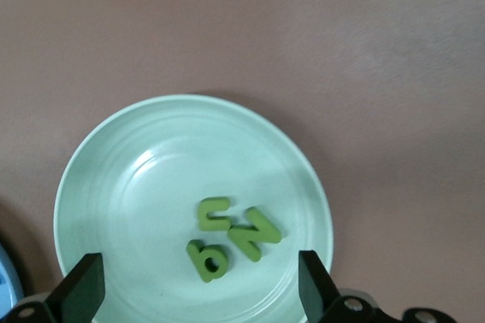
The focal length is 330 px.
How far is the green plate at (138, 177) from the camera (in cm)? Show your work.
True size ≈ 19.5 cm
Edge pixels: (54, 217), (330, 217)
Size in pixels = 330 - 54 = 276 px
Distance from the camera = focal length × true size / size in pixels = 330 × 19.5 / 276 = 23.3 cm
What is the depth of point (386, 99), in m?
0.229
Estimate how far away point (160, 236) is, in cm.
25.7
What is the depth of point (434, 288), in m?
0.237
